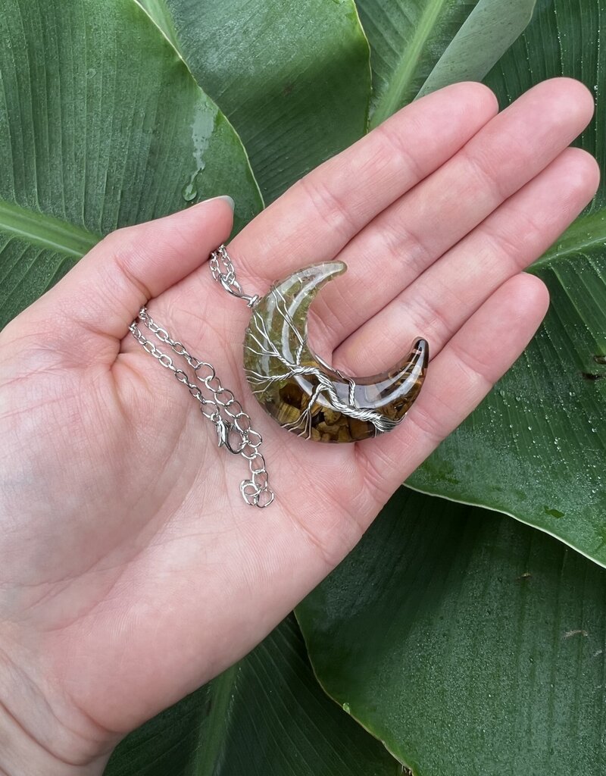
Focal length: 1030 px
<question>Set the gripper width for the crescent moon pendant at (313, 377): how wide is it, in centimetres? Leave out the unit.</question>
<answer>4.1</answer>
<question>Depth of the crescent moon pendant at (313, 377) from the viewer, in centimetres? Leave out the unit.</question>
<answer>25.1</answer>
